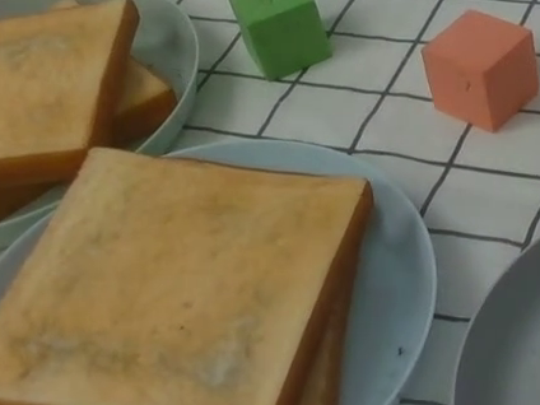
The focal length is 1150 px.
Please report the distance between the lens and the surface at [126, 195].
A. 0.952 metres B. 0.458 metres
B
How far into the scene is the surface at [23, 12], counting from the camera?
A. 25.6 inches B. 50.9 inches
A
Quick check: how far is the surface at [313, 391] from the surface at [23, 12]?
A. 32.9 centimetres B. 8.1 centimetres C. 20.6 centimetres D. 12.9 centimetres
A
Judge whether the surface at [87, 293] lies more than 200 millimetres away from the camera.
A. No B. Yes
B
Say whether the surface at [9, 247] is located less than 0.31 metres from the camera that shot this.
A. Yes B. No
B
